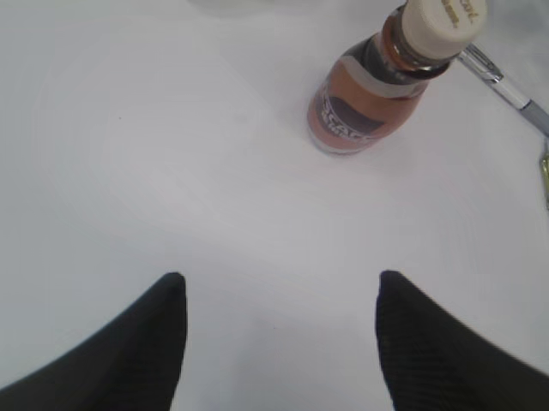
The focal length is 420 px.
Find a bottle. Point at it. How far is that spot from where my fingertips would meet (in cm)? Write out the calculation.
Where the fingertips would meet: at (282, 302), depth: about 12.0 cm
Bottle: at (372, 89), depth: about 22.2 cm
Ahead = object depth - fingertip depth = 22.2 - 12.0 = 10.2 cm
Right of the fingertips: about 4.9 cm
Down from the fingertips: about -8.6 cm
Straight-line distance = sqrt(ahead^2 + right^2 + down^2) = sqrt(10.2^2 + 4.9^2 + (-8.6)^2) = 14.2 cm
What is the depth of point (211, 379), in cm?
29.0
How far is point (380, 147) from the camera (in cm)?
33.0
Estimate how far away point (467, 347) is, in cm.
8.0
